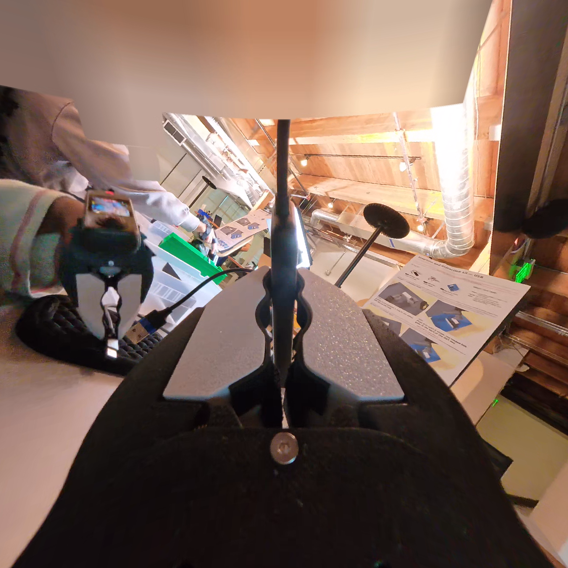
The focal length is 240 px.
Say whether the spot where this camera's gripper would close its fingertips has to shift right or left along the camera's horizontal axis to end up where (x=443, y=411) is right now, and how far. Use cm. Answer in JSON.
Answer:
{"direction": "right", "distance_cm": 4.1}

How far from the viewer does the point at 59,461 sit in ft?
0.618

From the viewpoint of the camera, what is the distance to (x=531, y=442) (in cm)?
459.9

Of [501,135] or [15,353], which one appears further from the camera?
[501,135]

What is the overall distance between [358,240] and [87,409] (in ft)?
16.592

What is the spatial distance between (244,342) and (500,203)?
2376 mm

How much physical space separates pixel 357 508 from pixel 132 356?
35.9cm

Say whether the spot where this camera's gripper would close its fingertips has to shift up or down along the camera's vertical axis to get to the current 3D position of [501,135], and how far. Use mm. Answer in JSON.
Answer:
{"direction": "up", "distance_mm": 805}

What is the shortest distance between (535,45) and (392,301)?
1.537 meters

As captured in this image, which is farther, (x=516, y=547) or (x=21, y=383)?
(x=21, y=383)

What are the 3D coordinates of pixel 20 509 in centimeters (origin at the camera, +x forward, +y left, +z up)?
(15.3, 16.9, -14.4)

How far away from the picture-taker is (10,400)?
0.201 meters

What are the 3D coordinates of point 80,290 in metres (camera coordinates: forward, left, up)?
(0.275, 0.236, -0.008)

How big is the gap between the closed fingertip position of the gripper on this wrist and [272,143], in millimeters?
5448

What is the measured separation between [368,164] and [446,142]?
2183 millimetres

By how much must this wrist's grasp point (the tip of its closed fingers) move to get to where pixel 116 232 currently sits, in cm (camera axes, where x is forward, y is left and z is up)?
(7.3, 15.3, 3.8)

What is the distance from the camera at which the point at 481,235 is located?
3406mm

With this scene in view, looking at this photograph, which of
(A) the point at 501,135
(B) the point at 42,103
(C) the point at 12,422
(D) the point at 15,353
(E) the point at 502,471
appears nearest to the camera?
(C) the point at 12,422

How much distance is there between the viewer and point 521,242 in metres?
2.608

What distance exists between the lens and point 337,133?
3227 mm

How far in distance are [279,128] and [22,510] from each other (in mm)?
270

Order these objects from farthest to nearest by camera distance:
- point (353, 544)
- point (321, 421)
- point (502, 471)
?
point (502, 471), point (321, 421), point (353, 544)

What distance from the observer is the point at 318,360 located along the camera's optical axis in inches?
2.91

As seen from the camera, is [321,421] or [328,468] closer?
[328,468]

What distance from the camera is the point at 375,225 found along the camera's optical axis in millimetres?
2035

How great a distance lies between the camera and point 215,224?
4744 mm

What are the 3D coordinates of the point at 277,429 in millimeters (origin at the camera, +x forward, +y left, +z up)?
(53, 1, -32)
